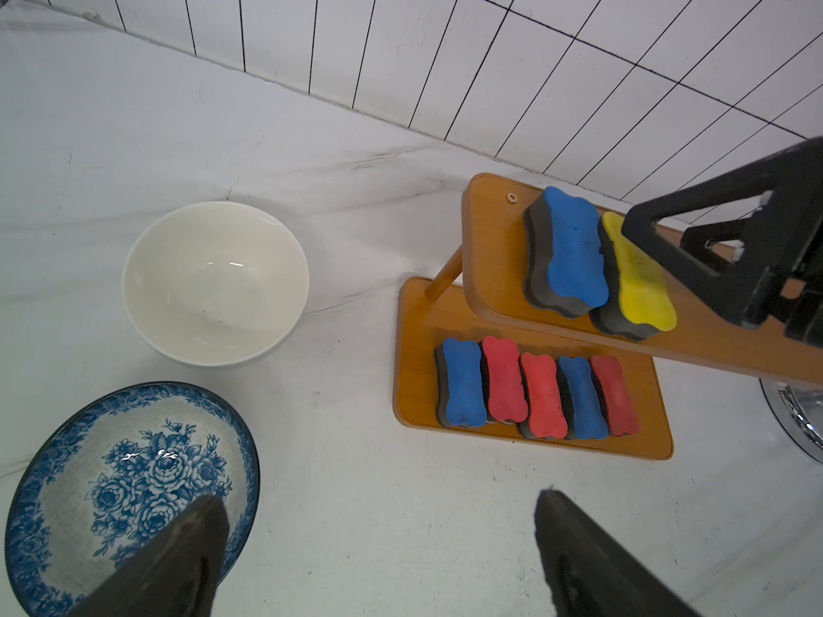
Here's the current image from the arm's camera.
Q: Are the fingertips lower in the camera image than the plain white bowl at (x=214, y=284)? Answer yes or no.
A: yes
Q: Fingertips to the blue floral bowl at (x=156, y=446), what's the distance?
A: 7.9 in
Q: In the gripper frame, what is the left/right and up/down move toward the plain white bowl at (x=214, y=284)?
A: left by 5.1 in / down by 0.9 in
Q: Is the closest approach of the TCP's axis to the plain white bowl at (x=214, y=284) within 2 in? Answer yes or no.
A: no
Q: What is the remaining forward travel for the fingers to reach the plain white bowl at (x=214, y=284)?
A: 8.1 in
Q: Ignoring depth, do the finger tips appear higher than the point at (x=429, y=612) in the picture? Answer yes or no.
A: yes
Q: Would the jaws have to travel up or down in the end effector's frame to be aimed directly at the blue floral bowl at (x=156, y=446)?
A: down
